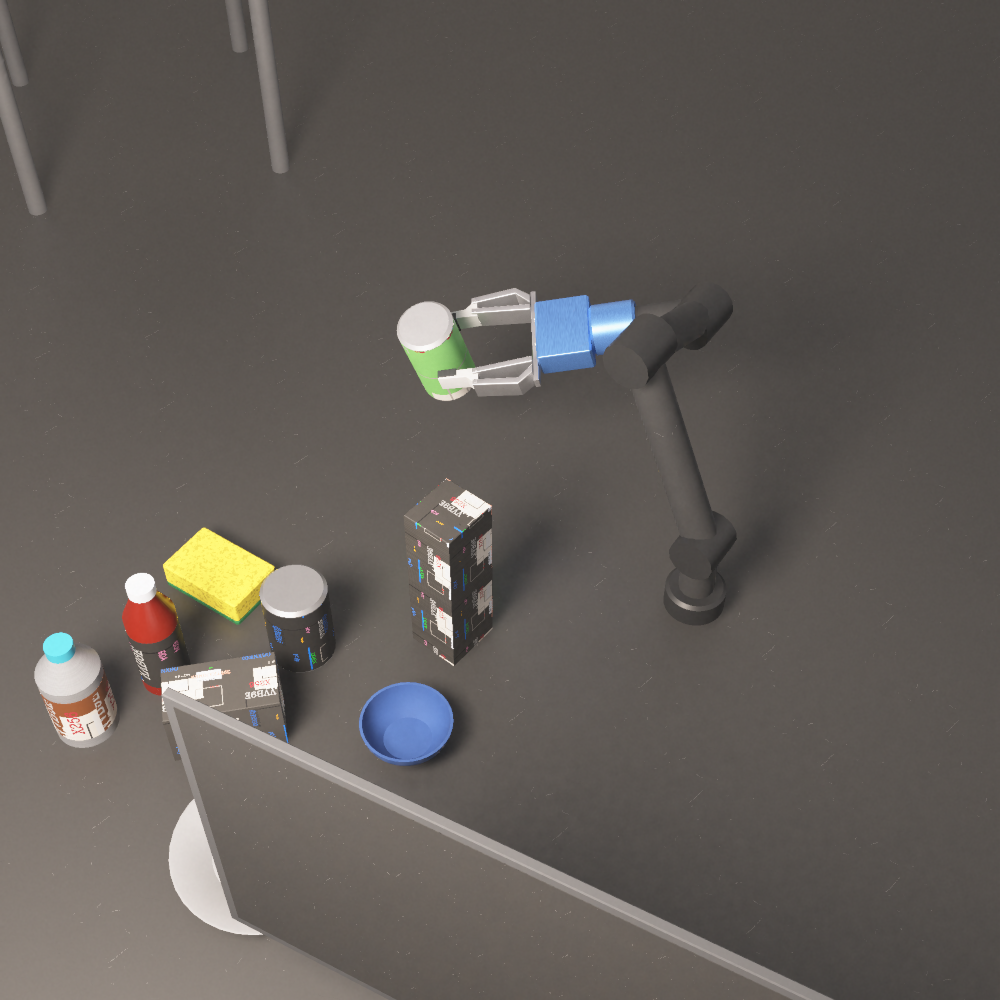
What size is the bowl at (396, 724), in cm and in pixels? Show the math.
True size ~ 10.0 cm
Edge pixels: (359, 724), (452, 724)
Size in the image = 452 - 359 = 93 px
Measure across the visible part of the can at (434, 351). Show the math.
True size ~ 6.4 cm
Edge pixels: (412, 363), (462, 338)
Size in the image = sqrt((462 - 412)**2 + (363 - 338)**2) = 56 px
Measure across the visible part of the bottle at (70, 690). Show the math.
True size ~ 6.7 cm
Edge pixels: (44, 701), (106, 676)
Size in the image = sqrt((106 - 44)**2 + (701 - 676)**2) = 67 px
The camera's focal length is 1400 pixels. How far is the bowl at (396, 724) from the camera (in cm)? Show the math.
Distance = focal length * true size / size in the image = 1400 * 10.0 / 93 = 150.5 cm
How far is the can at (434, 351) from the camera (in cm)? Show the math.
Distance = focal length * true size / size in the image = 1400 * 6.4 / 56 = 160.0 cm
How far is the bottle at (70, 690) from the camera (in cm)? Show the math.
Distance = focal length * true size / size in the image = 1400 * 6.7 / 67 = 140.0 cm
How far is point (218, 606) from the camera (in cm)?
162.8
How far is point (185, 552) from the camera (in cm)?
165.8
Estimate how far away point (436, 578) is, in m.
1.495
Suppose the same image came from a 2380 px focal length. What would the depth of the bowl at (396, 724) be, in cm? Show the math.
Distance = focal length * true size / size in the image = 2380 * 10.0 / 93 = 255.9 cm
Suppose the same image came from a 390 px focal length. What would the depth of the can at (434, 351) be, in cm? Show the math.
Distance = focal length * true size / size in the image = 390 * 6.4 / 56 = 44.6 cm
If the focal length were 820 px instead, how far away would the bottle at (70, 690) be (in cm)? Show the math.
Distance = focal length * true size / size in the image = 820 * 6.7 / 67 = 82.0 cm
